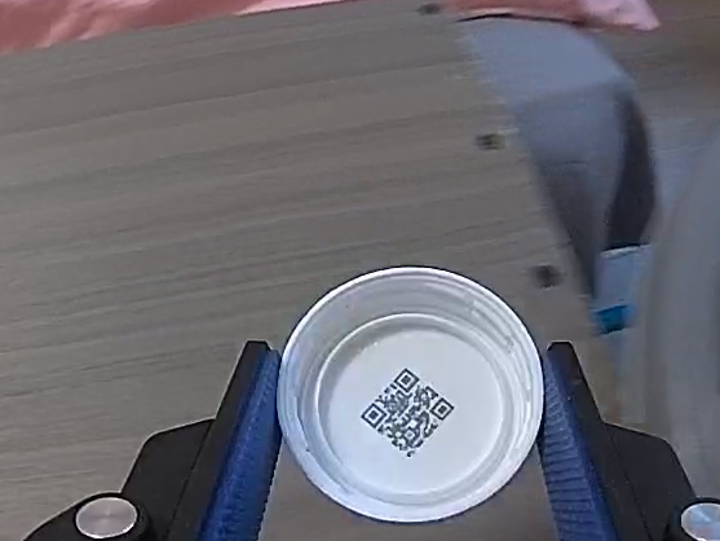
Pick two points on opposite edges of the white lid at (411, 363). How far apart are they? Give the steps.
Actual size ≈ 3.9 cm
Edges: (411, 268), (411, 520)
Apparent size = 520 - 268 = 252 px
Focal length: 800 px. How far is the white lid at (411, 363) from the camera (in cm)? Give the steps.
Depth = focal length × actual size / apparent size = 800 × 3.9 / 252 = 12.4 cm
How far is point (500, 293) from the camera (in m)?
0.23
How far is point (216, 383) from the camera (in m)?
0.20
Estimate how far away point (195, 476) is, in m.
0.09
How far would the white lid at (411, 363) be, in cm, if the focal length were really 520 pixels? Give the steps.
Depth = focal length × actual size / apparent size = 520 × 3.9 / 252 = 8.0 cm
